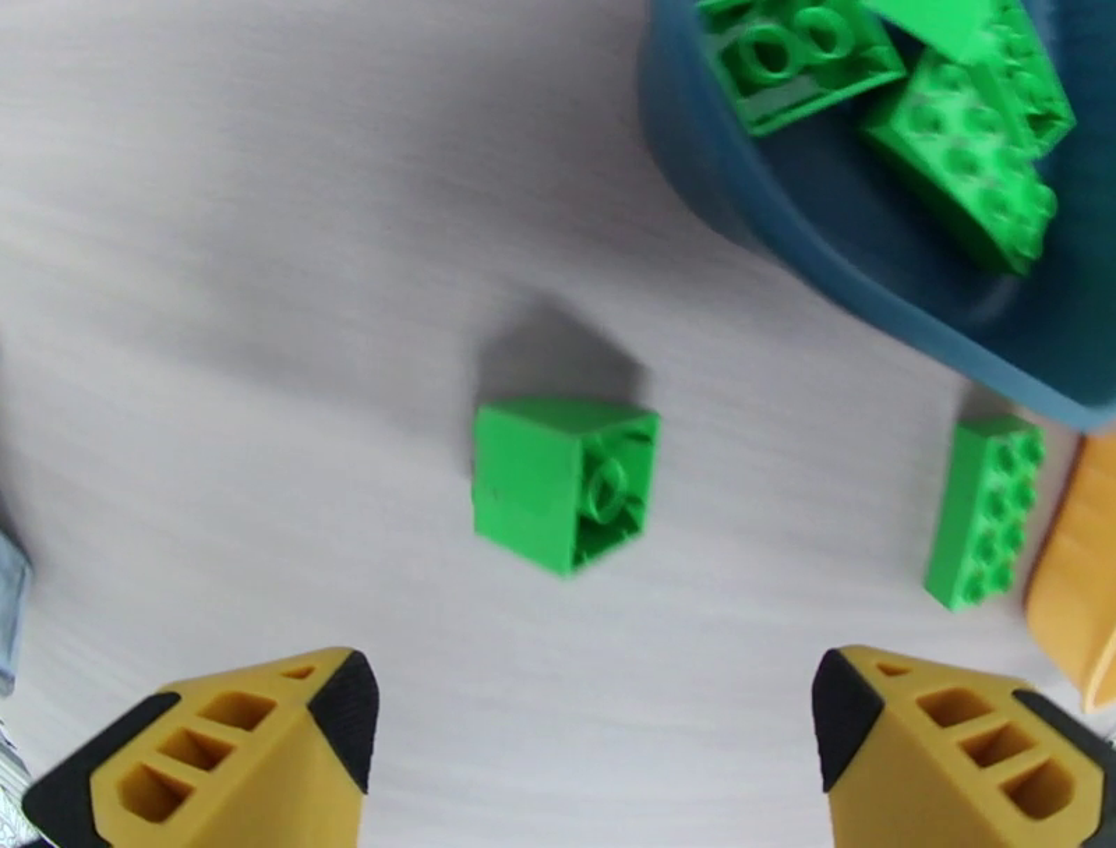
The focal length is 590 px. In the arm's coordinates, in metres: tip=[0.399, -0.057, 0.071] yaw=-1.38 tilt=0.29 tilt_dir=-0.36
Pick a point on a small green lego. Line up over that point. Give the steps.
Small green lego: pixel (565, 484)
Going straight down, the gripper lands at: (545, 544)
Error right in the image ≈ 0.000 m
Error up in the image ≈ 0.027 m
Image right, in the arm's axes = (cos(yaw), sin(yaw)) = (cos(-1.38), sin(-1.38)) = (0.190, -0.982)
Image up, in the arm's axes = (-sin(yaw), cos(yaw)) = (0.982, 0.190)
Move = error right × image right + error up × image up = 0.000 × (0.190, -0.982) + 0.027 × (0.982, 0.190) = (0.027, 0.005) m
New position = tip + move = (0.399, -0.057) + (0.027, 0.005) = (0.426, -0.052) m
Length of the move = √(0.027² + 0.005²) = 0.027 m
Lined up before moving (within 0.02 m)? 0.027 ≥ 0.02, so no
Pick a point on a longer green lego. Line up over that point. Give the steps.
Longer green lego: pixel (986, 512)
Going straight down, the gripper lands at: (545, 544)
Error right in the image ≈ 0.137 m
Error up in the image ≈ 0.003 m
Image right, in the arm's axes = (cos(yaw), sin(yaw)) = (cos(-1.38), sin(-1.38)) = (0.190, -0.982)
Image up, in the arm's axes = (-sin(yaw), cos(yaw)) = (0.982, 0.190)
Move = error right × image right + error up × image up = 0.137 × (0.190, -0.982) + 0.003 × (0.982, 0.190) = (0.029, -0.134) m
New position = tip + move = (0.399, -0.057) + (0.029, -0.134) = (0.428, -0.191) m
Length of the move = √(0.029² + (-0.134)²) = 0.137 m
Lined up before moving (within 0.02 m)? 0.137 ≥ 0.02, so no
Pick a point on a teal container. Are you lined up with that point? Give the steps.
Teal container: pixel (781, 237)
Going straight down, the gripper lands at: (545, 544)
Error right in the image ≈ 0.024 m
Error up in the image ≈ 0.074 m
Image right, in the arm's axes = (cos(yaw), sin(yaw)) = (cos(-1.38), sin(-1.38)) = (0.190, -0.982)
Image up, in the arm's axes = (-sin(yaw), cos(yaw)) = (0.982, 0.190)
Move = error right × image right + error up × image up = 0.024 × (0.190, -0.982) + 0.074 × (0.982, 0.190) = (0.077, -0.010) m
New position = tip + move = (0.399, -0.057) + (0.077, -0.010) = (0.476, -0.067) m
Length of the move = √(0.077² + (-0.010)²) = 0.078 m
Lined up (within 0.02 m)? 0.078 ≥ 0.02, so no
